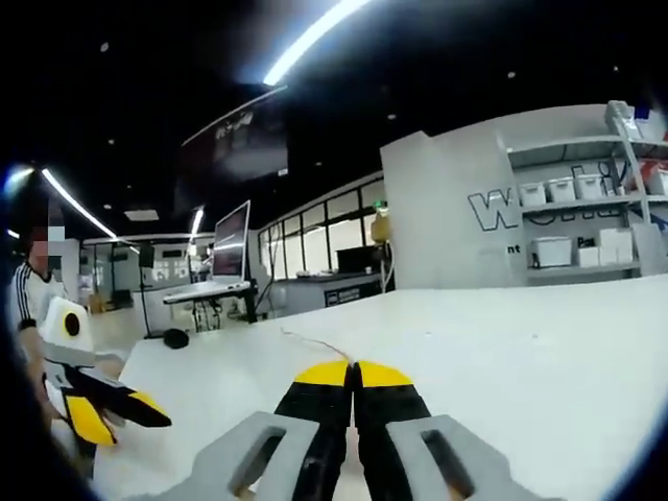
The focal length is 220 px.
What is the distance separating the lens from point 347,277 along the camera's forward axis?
2.568 meters

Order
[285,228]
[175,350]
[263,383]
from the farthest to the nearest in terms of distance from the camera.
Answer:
[285,228] > [175,350] > [263,383]

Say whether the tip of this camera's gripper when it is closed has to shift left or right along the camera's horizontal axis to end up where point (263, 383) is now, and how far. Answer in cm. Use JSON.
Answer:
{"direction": "left", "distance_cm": 13.6}

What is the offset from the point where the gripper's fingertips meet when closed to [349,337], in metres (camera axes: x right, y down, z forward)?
(-0.003, 0.126, 0.360)

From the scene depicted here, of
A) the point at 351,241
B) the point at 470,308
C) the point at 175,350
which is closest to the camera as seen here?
the point at 175,350

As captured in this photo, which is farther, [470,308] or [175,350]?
[470,308]

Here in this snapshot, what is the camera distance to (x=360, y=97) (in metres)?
2.009

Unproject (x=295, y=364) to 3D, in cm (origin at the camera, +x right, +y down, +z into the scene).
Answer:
(-8.8, 18.7, 35.3)

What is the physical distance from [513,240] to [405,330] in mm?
2330

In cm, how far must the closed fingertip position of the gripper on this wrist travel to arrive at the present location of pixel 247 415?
19.4

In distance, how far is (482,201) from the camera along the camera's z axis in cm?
219.0

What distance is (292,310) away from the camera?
2532 millimetres

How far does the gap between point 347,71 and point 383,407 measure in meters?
2.474

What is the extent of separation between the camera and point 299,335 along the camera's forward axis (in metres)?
0.526

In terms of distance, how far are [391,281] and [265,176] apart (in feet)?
8.576

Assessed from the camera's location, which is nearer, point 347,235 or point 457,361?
point 457,361

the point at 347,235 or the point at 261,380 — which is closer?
the point at 261,380

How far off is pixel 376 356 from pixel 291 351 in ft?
0.578

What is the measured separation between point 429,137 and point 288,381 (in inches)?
125.65

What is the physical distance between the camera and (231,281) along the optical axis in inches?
24.77

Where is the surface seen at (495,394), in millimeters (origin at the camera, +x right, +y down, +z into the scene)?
(178, 160, 179)

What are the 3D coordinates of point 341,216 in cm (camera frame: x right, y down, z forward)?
(-7.7, -87.8, 446.2)

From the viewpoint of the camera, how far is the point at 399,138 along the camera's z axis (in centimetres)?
278.9

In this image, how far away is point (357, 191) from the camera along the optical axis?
4169 mm

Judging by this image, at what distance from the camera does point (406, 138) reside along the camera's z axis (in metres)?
2.750

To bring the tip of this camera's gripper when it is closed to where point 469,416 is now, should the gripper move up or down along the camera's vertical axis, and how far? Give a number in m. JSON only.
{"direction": "down", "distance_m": 0.109}

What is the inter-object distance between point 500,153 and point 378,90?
5.342ft
